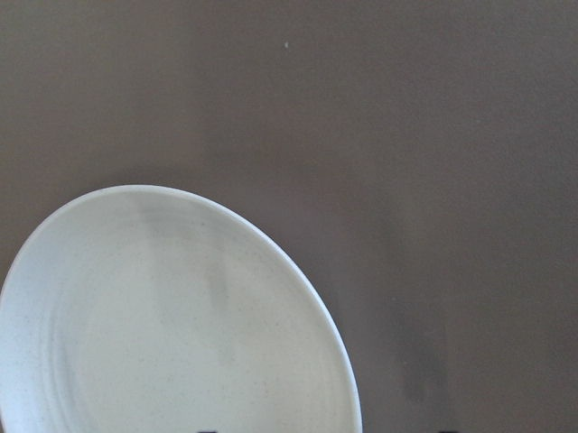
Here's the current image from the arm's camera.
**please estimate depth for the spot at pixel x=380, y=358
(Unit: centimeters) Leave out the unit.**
18

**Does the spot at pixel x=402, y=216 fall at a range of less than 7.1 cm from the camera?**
Nope

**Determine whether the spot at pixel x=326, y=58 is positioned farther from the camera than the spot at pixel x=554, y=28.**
Yep

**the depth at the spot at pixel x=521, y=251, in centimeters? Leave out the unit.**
16

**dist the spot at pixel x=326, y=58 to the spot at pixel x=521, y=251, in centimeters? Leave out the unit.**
11

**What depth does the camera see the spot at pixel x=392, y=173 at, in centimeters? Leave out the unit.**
17

